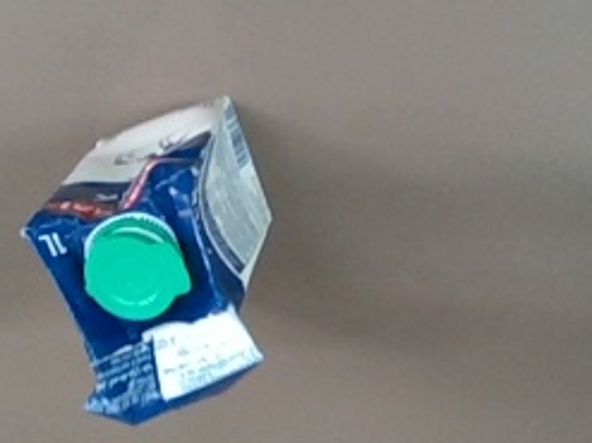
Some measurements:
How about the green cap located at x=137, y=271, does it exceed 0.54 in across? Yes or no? Yes.
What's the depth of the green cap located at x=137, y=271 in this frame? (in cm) Around 29.9 cm.
